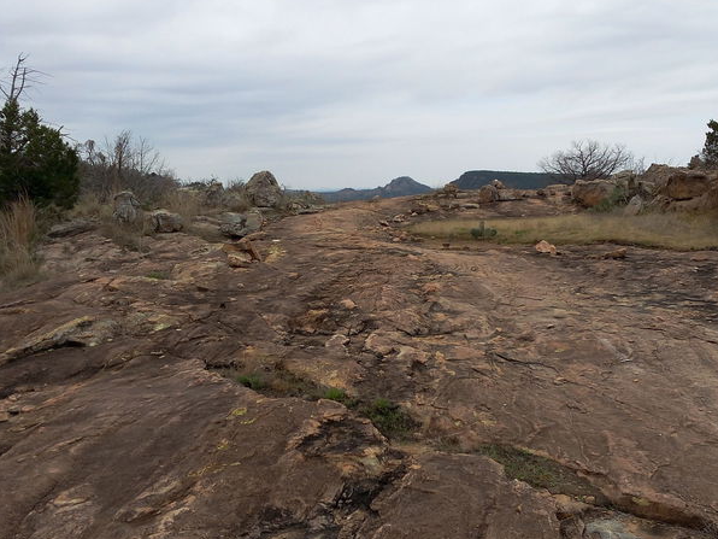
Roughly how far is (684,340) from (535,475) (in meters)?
2.36

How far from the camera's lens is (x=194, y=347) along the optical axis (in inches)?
163

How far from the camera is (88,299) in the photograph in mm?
4833

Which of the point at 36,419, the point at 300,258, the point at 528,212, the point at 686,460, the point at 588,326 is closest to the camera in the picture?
the point at 686,460

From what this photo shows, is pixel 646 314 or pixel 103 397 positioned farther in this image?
pixel 646 314

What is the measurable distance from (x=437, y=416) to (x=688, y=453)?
1.38 meters

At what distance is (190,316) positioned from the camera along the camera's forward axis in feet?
15.5

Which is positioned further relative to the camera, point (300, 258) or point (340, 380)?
point (300, 258)

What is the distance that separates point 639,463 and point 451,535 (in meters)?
1.20

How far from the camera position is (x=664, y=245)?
784 cm

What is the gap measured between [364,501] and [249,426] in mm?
852

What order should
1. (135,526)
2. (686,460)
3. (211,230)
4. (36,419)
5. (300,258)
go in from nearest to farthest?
(135,526), (686,460), (36,419), (300,258), (211,230)

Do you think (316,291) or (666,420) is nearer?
(666,420)

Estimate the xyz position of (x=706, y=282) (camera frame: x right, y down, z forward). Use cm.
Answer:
(396, 15, 557)

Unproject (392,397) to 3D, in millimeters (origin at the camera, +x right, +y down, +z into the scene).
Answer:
(227, 865, 3377)

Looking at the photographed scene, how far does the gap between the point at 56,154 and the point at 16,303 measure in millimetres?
7172

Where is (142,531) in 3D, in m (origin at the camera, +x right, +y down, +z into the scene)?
(-0.90, 1.09, 2.11)

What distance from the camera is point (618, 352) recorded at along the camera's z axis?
3846mm

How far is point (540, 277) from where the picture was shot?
20.5 ft

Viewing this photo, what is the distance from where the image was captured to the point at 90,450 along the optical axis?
2704 millimetres

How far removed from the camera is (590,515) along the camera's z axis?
2.24 meters

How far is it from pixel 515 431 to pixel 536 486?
501 millimetres

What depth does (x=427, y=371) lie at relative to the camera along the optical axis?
3688 millimetres
